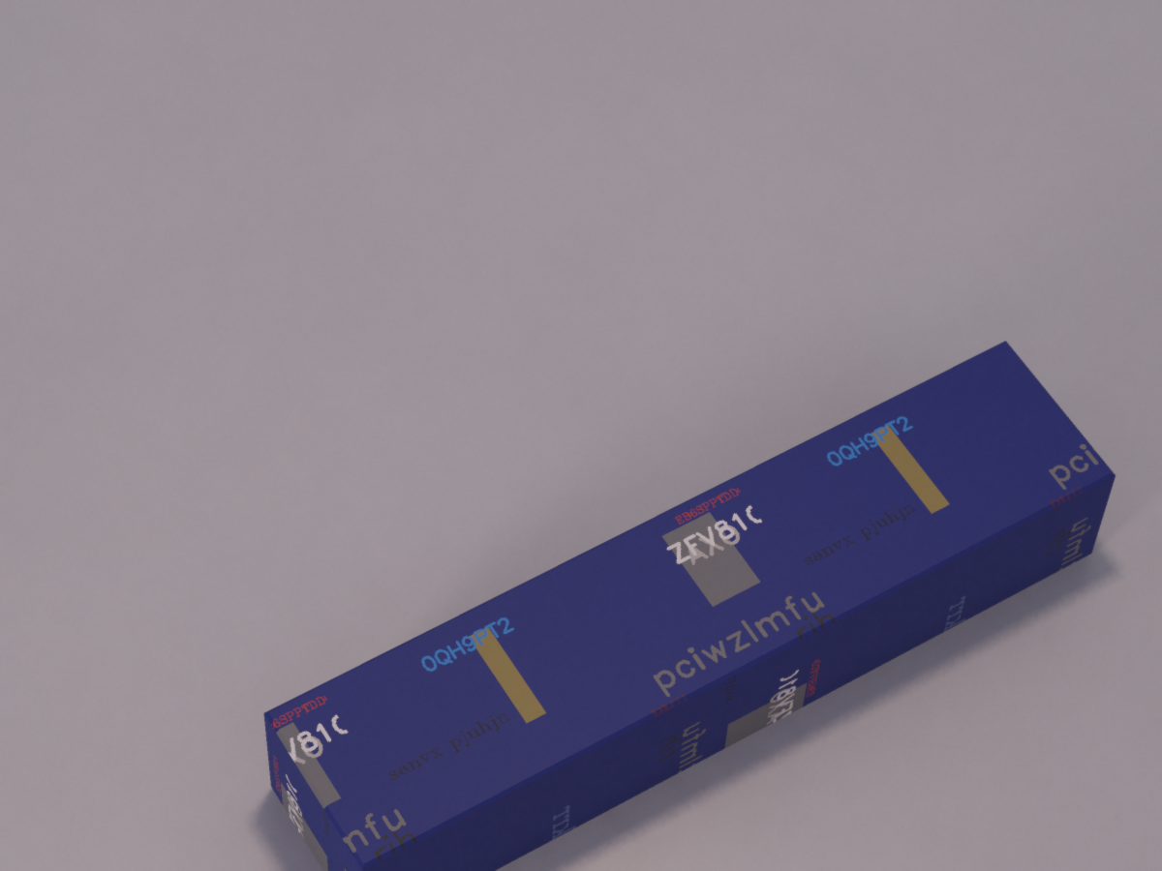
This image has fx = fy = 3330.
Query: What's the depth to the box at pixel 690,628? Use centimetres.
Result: Looks like 72.1 centimetres.
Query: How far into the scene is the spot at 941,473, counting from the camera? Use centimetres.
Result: Estimated at 74.5 centimetres.
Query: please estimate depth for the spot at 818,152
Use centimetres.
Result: Somewhere near 84.0 centimetres.
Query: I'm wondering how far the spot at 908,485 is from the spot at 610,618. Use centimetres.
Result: They're about 7.6 centimetres apart.
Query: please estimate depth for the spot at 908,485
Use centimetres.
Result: 74.3 centimetres, roughly.
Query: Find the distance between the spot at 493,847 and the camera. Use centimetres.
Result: The depth is 71.6 centimetres.
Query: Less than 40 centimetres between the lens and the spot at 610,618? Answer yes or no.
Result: No.
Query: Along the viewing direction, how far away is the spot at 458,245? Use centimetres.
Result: 82.0 centimetres, roughly.
